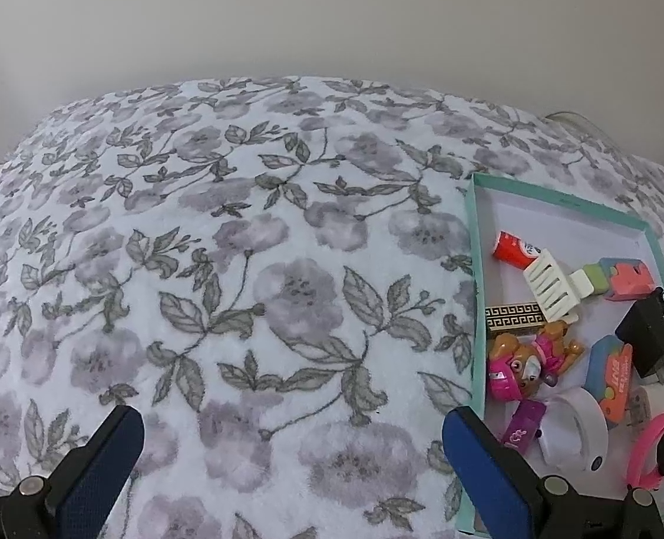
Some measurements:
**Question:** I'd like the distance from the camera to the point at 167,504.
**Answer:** 7 inches.

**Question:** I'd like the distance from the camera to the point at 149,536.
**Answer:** 6 inches.

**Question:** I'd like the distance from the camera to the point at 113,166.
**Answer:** 16 inches.

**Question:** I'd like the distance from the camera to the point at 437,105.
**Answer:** 18 inches.

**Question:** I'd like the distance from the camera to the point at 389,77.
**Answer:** 20 inches.

